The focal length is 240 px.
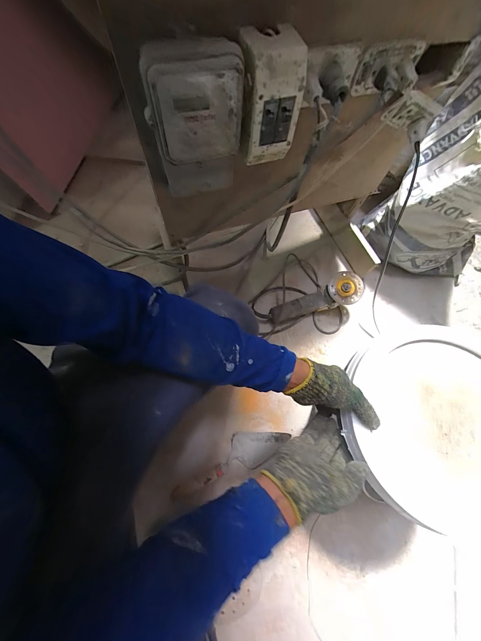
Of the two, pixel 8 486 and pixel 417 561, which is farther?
pixel 417 561

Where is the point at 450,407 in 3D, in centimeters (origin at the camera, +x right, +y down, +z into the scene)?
(34.5, 14.4, 40.0)

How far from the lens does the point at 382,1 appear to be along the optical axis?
40.0cm

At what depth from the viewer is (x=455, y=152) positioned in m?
0.604

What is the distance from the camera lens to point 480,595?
54.8 centimetres

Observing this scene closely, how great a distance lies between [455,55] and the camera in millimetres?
414

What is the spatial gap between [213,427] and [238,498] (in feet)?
1.331

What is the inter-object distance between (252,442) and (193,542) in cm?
40.5

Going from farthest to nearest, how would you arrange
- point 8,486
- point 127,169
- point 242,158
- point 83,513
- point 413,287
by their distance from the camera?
point 127,169
point 413,287
point 242,158
point 83,513
point 8,486

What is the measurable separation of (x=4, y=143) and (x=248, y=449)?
964 millimetres

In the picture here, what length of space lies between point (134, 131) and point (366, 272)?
1072mm

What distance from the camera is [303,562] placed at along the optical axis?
577 mm

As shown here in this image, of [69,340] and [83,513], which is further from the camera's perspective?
[83,513]

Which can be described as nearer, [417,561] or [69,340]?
[69,340]

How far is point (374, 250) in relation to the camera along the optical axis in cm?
77.3

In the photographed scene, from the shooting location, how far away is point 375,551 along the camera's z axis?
1.874 ft

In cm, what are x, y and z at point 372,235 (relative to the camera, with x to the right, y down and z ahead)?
(43.8, -28.5, 81.1)

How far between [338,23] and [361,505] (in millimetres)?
966

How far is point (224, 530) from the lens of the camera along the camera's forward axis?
26.6 centimetres

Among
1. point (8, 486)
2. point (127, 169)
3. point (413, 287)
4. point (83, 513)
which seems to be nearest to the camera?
point (8, 486)

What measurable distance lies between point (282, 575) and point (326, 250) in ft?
3.046

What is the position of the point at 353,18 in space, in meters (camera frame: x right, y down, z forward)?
(0.185, -0.495, 0.398)

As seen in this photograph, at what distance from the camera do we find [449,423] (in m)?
0.390
